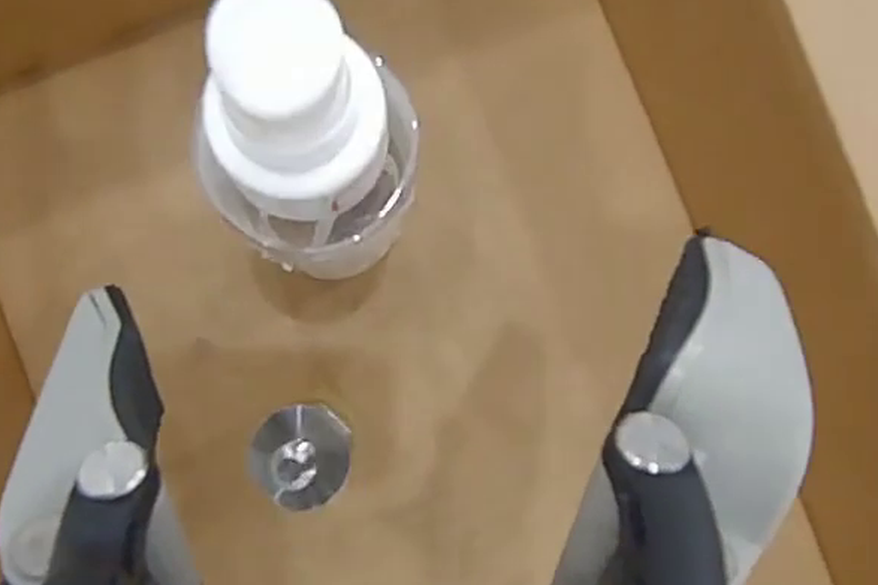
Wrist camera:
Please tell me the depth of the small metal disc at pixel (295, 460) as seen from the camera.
I'd say 210 millimeters.
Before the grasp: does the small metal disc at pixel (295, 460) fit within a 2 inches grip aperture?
Yes
